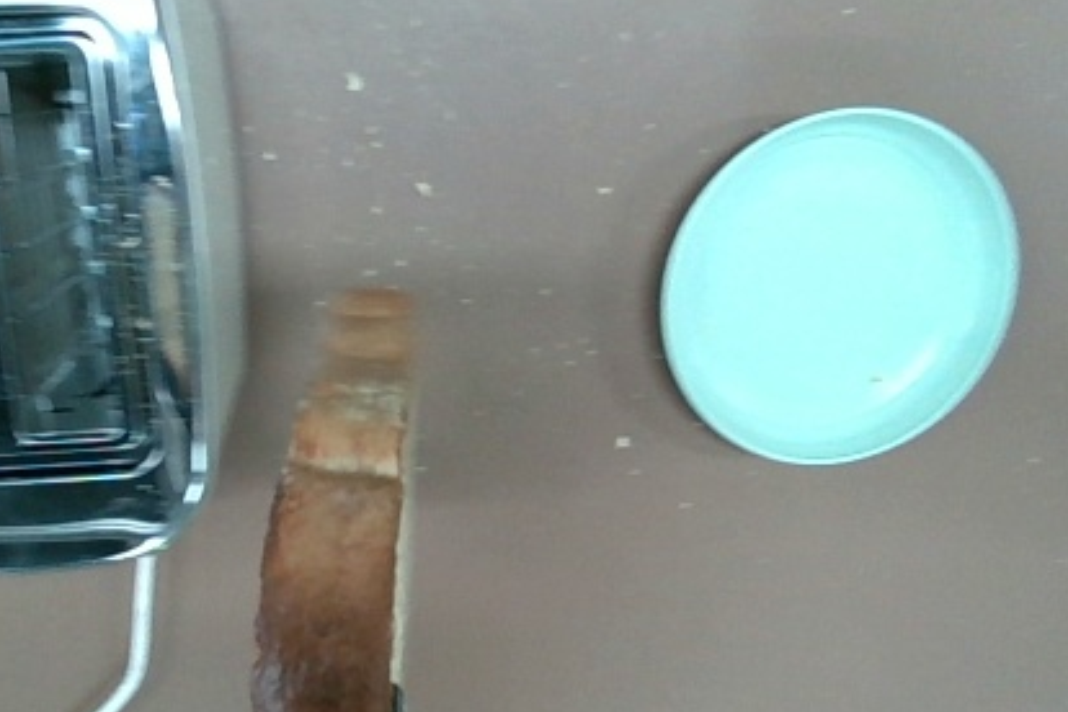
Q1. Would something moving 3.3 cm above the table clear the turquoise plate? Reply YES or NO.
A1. YES

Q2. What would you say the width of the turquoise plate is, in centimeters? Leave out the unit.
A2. 19.9

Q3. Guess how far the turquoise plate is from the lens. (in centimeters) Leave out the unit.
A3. 56.0

